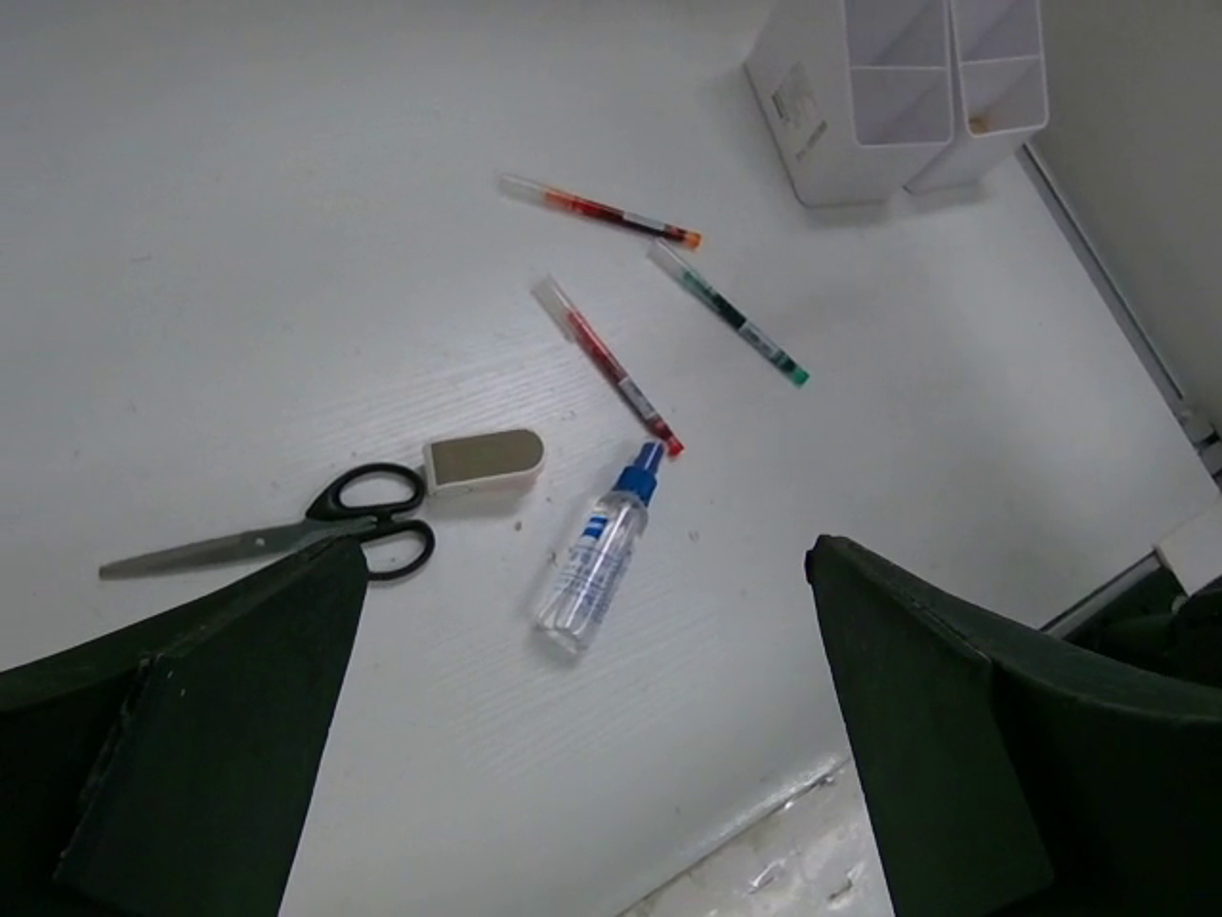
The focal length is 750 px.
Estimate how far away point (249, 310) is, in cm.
41.5
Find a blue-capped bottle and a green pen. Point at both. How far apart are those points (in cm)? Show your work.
Blue-capped bottle: at (596, 564), depth ≈ 40.6 cm
Green pen: at (663, 256), depth ≈ 51.4 cm
Gap in the image plane ≈ 20.2 cm
Depth gap = 51.4 - 40.6 = 10.8 cm
Straight-line distance = √(gap in the image plane² + depth gap²) = √(20.2² + 10.8²) = 22.9 cm
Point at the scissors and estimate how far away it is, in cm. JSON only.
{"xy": [367, 524], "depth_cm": 39.6}
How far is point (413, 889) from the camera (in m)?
0.36
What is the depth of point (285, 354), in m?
0.41
